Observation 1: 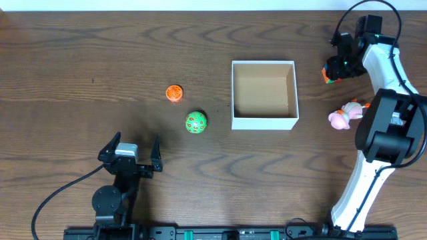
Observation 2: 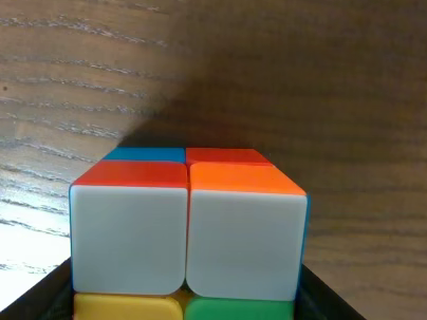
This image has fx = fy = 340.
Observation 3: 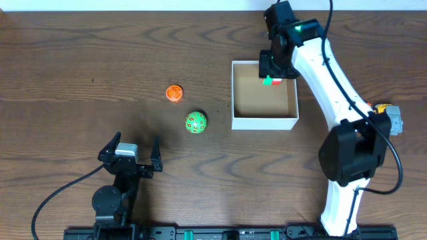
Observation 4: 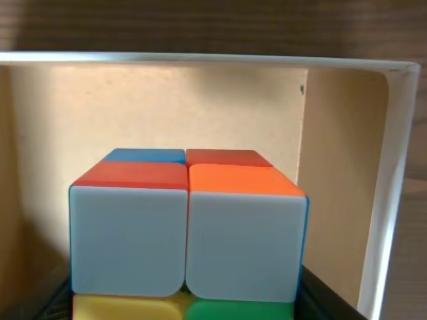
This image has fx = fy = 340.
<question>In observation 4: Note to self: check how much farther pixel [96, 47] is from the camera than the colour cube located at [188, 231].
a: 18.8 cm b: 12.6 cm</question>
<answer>b</answer>
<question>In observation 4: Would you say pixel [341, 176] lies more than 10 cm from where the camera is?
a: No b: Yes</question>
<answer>b</answer>
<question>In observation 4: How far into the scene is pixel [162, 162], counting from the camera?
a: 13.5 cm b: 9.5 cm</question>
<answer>b</answer>
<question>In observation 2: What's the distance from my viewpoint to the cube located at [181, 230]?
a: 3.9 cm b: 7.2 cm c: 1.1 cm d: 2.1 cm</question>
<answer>b</answer>
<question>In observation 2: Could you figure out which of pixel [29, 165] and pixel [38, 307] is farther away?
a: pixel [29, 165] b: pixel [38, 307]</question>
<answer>a</answer>
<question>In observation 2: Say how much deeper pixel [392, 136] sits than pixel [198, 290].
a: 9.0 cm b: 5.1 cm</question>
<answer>b</answer>
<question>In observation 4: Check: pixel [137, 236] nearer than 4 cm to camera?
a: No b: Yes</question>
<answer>a</answer>
